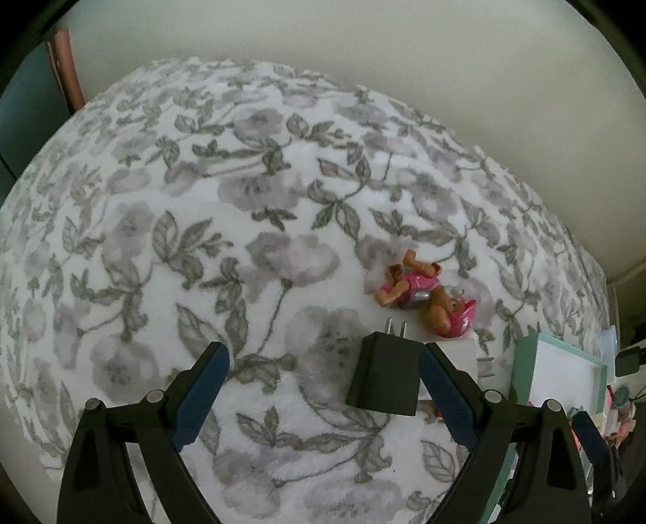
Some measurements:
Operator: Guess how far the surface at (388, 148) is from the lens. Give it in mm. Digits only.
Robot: 250
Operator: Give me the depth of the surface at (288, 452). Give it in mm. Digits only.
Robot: 135
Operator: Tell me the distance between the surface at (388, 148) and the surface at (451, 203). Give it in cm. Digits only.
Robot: 10
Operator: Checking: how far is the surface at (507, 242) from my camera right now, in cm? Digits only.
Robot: 22
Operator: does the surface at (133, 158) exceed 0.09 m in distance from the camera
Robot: yes
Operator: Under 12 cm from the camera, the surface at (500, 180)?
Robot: no
